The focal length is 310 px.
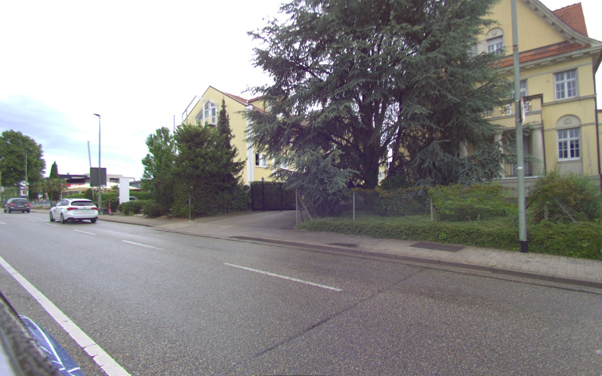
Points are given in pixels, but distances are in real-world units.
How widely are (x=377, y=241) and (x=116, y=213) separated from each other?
24.5 metres

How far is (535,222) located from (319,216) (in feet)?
26.8

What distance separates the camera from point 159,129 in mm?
46375

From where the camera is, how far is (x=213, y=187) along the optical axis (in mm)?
19519

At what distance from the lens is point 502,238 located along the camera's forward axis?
808 centimetres

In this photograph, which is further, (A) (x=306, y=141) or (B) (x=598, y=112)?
(B) (x=598, y=112)

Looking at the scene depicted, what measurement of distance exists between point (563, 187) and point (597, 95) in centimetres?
1445

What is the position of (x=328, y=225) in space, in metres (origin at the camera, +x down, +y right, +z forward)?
(1.41, 1.20, 11.82)

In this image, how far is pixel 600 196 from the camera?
698cm

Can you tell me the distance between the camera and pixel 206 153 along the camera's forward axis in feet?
63.1

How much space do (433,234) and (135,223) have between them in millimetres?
16251

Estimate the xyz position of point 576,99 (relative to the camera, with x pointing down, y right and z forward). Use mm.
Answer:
(-4703, 15500, 17312)

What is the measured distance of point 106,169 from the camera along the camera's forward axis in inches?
1088

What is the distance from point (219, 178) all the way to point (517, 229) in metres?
16.2

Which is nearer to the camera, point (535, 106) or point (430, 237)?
point (430, 237)

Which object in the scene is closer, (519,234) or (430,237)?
(519,234)

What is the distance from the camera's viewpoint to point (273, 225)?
1473 cm

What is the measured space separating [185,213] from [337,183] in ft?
35.4

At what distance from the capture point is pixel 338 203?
14088 mm

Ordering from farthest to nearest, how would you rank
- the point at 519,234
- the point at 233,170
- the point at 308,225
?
the point at 233,170 > the point at 308,225 > the point at 519,234

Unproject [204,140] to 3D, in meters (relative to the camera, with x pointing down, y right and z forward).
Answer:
(-2.80, -5.70, 19.38)

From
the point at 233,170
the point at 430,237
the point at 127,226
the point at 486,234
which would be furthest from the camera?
the point at 233,170

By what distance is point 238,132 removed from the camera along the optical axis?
35168 millimetres
